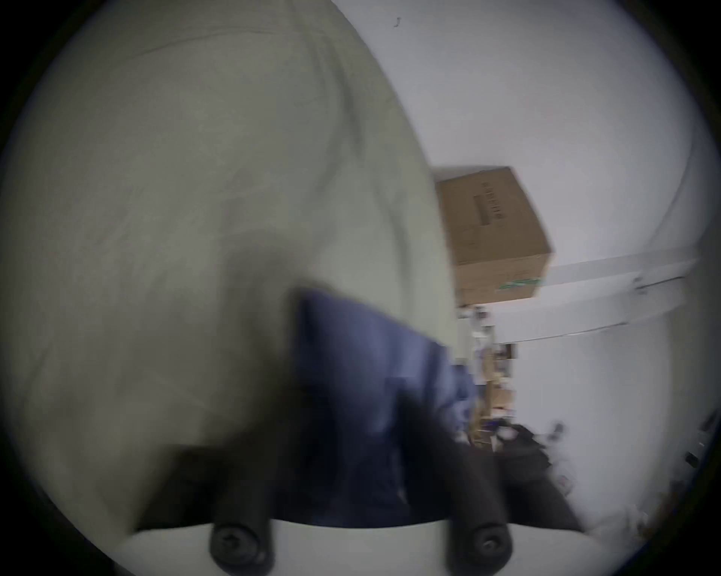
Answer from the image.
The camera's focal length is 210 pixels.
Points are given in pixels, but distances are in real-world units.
<question>What is the direct line distance between pixel (194, 314) and pixel (509, 260)?</question>
<answer>About 103.0 centimetres</answer>
<question>As seen in the photo, which lies farther from the camera: pixel (285, 164) or pixel (194, 314)?</question>
<answer>Pixel (285, 164)</answer>
<question>In this picture, how far from the camera is pixel (201, 327)?</question>
<answer>About 6.4 centimetres</answer>
<question>Need depth of pixel (271, 156) from the camera.</question>
<answer>About 10.4 centimetres</answer>
<question>depth of pixel (524, 297) relative to pixel (332, 136), how much more</question>
<answer>About 92.4 centimetres</answer>
